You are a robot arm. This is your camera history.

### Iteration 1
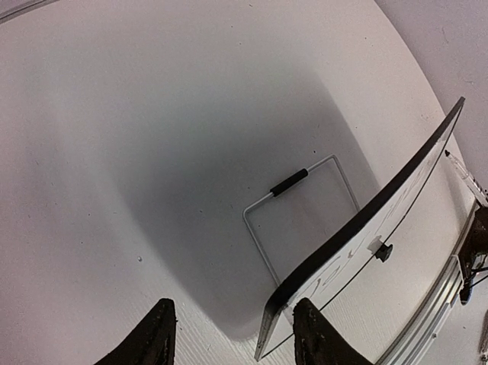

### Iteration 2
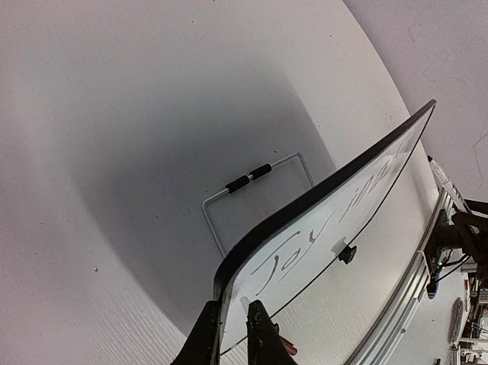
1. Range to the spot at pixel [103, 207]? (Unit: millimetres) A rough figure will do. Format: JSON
{"answer_mm": 218}
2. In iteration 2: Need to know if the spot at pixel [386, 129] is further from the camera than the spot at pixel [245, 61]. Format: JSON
{"answer": true}
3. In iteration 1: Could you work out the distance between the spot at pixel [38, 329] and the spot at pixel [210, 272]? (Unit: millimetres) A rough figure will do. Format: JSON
{"answer_mm": 194}
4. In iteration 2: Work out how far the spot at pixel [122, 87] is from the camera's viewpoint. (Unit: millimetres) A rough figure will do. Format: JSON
{"answer_mm": 249}
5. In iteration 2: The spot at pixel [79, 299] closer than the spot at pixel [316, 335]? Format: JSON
{"answer": true}
